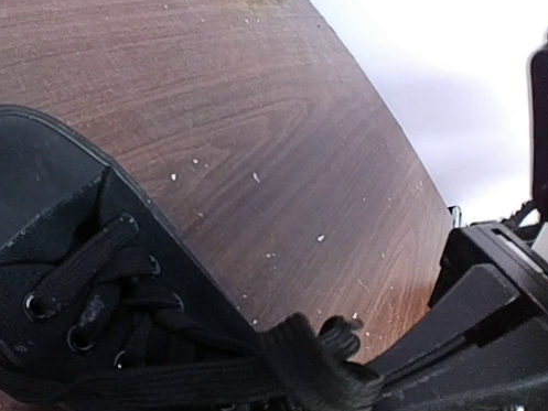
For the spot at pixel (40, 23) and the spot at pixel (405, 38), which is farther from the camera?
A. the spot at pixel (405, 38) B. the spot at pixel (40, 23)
A. the spot at pixel (405, 38)
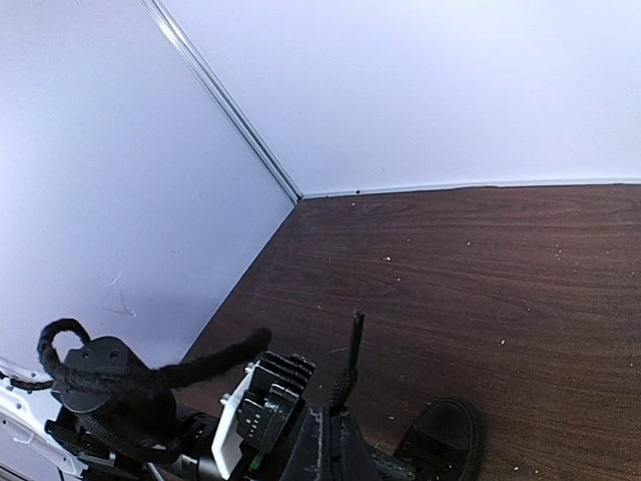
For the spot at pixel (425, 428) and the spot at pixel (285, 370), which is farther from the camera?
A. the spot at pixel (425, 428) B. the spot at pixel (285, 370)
A. the spot at pixel (425, 428)
